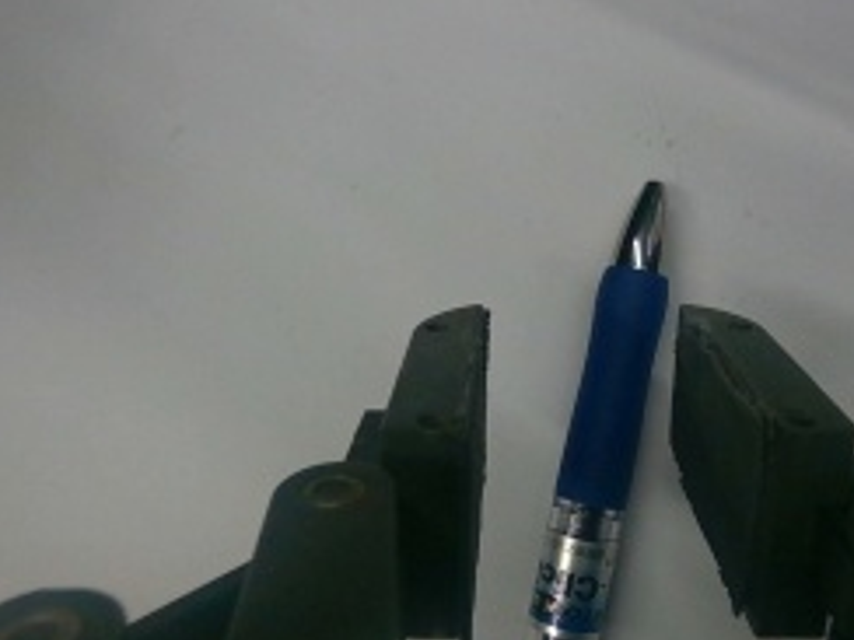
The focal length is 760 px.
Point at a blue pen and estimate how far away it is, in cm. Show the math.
Pixel: (614, 414)
Edge pixels: (562, 459), (631, 473)
Size in the image = √((631 - 562)² + (473 - 459)²) = 70 px
Actual size ≈ 1.1 cm
Distance = focal length × actual size / size in the image = 760 × 1.1 / 70 = 11.9 cm
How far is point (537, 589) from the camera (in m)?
0.122
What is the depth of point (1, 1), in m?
0.190
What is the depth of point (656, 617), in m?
0.122
